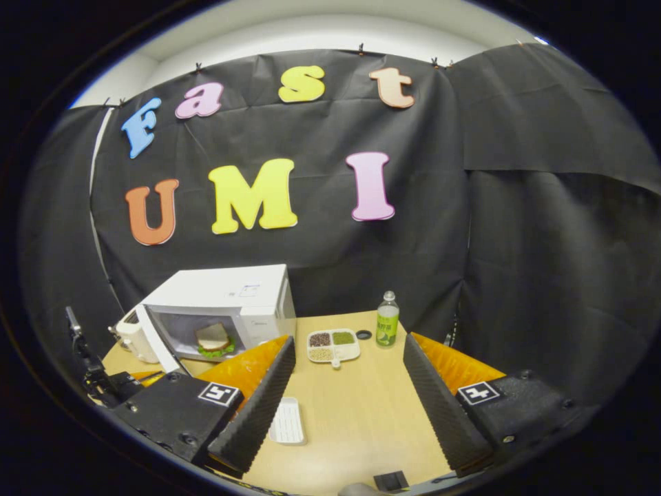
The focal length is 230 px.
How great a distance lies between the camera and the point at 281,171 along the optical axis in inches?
31.49

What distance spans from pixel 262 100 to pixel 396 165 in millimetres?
649

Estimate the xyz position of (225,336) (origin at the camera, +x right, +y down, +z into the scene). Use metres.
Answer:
(-0.329, 0.305, 0.577)

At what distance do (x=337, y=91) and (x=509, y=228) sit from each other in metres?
0.930

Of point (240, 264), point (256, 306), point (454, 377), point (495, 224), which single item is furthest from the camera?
point (240, 264)

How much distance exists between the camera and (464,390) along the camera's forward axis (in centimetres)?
5.9

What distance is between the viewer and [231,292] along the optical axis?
1.690 feet

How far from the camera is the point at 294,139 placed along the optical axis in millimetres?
770

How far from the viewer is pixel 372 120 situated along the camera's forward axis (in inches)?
29.71

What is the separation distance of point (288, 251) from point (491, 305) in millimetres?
895

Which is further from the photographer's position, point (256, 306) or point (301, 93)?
point (301, 93)

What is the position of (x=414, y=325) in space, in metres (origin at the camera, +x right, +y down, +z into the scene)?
(0.410, 0.434, 0.975)

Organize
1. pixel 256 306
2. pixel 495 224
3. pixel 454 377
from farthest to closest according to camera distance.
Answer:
pixel 495 224 > pixel 256 306 > pixel 454 377

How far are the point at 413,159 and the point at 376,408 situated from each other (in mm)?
958

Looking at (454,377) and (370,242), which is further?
(370,242)

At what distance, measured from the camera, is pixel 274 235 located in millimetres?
847

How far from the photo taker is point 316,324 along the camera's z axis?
2.496 feet

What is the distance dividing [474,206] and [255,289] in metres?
0.904

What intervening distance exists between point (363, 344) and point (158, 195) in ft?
3.434

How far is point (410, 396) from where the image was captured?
1.288ft

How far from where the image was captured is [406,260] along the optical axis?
88.8cm

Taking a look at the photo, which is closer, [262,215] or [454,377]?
[454,377]

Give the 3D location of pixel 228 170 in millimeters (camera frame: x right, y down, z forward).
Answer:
(-414, -353, 772)
